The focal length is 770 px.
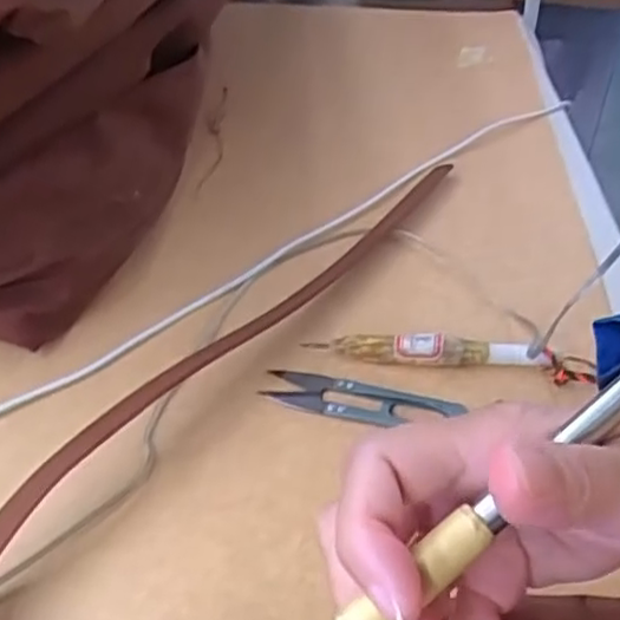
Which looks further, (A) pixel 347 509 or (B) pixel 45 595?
(B) pixel 45 595

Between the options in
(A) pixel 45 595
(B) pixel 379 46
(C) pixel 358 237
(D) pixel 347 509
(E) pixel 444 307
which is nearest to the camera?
(D) pixel 347 509

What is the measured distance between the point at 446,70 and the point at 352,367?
0.364 m

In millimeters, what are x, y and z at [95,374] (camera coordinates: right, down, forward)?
(-108, 33, 399)

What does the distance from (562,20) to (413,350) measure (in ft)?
1.726

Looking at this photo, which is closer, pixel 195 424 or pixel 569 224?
pixel 195 424

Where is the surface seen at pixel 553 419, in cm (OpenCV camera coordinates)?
(6.3, 2.8, 19.6)

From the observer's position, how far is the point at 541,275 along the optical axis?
1.506ft

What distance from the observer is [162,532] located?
0.340m

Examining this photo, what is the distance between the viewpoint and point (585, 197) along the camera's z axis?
0.510 meters

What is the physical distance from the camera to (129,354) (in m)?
0.411

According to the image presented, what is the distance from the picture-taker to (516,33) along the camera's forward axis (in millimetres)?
658

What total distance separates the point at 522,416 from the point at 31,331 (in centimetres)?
28.6

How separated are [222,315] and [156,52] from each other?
169 mm

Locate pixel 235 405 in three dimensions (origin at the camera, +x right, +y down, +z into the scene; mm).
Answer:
(-37, 48, 389)

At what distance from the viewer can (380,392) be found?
388mm

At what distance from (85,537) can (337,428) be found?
12.2cm

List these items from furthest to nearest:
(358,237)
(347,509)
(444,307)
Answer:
(358,237) > (444,307) > (347,509)

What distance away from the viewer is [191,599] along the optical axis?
1.044 feet

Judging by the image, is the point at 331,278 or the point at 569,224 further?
the point at 569,224

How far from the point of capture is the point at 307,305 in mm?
421

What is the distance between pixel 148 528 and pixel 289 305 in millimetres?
138

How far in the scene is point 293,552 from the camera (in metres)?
0.333
